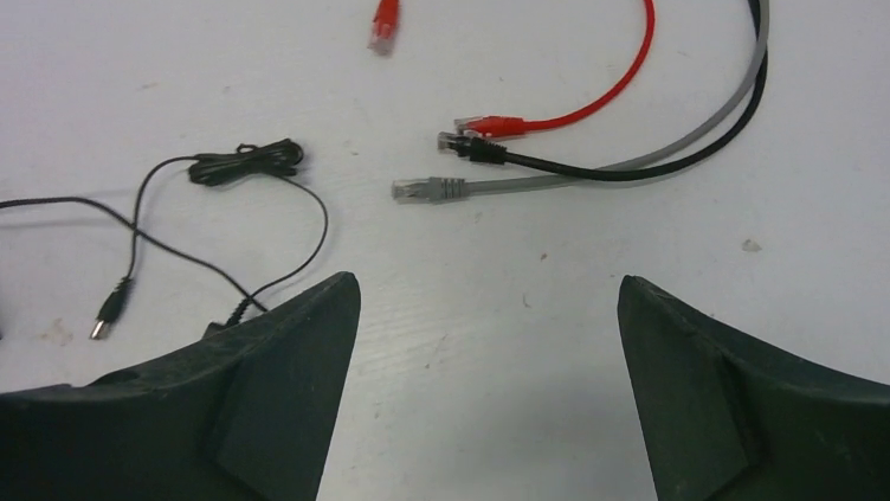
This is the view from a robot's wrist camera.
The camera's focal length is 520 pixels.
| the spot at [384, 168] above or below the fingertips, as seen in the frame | Above. |
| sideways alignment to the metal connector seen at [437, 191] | Left: 3.3 cm. |
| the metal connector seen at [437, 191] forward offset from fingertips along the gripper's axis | 13.0 cm. |
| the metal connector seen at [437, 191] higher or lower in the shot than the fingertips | Higher. |
